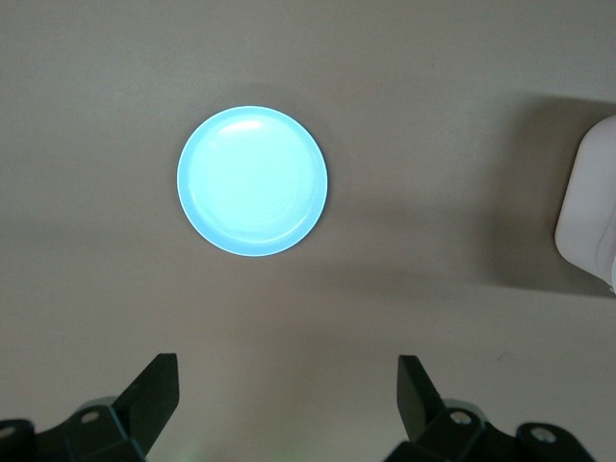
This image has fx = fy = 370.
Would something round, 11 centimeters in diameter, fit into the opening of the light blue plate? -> yes
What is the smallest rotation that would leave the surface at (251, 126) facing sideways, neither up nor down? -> 82 degrees
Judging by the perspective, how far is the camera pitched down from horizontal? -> 77 degrees
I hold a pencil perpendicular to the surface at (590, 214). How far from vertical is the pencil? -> 82 degrees
